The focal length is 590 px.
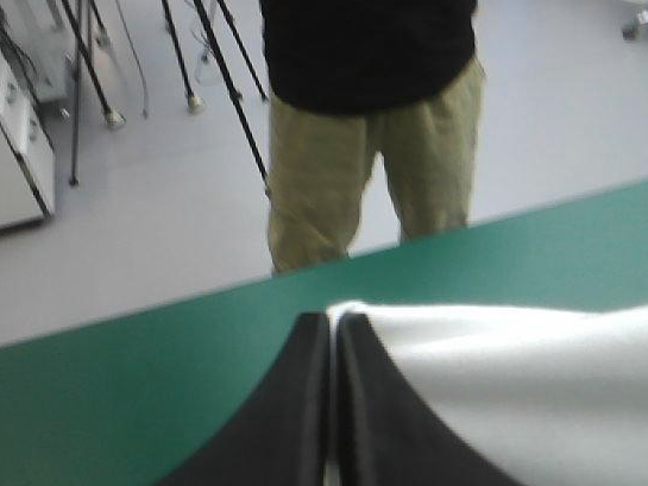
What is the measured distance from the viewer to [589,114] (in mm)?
2305

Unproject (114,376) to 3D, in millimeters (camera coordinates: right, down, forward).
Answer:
(-207, 131, 600)

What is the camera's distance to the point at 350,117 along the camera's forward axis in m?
0.856

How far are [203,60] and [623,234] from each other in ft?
8.925

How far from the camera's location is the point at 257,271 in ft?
6.296

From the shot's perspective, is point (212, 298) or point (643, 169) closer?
point (212, 298)

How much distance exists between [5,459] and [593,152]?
6.848 ft

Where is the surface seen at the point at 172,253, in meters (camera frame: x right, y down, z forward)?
(-0.515, 0.035, 2.024)

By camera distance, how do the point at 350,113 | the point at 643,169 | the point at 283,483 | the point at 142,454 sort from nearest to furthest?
1. the point at 283,483
2. the point at 142,454
3. the point at 350,113
4. the point at 643,169

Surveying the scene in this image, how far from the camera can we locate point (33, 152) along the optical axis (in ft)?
7.121

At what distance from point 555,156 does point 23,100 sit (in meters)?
1.992

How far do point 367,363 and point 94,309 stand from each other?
1923 mm

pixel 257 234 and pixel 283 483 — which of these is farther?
pixel 257 234

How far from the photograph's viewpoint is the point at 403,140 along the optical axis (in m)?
0.936

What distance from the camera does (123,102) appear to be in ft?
9.320

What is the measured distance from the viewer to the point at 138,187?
2326 millimetres

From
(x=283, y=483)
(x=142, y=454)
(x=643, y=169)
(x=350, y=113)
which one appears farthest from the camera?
(x=643, y=169)

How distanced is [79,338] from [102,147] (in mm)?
2105

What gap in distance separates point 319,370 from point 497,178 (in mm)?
2082

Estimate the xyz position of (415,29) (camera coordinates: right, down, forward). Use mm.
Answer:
(121, -284, 763)

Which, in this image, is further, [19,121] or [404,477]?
[19,121]

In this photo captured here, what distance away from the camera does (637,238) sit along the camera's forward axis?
0.666m

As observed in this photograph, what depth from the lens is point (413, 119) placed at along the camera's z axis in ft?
2.950
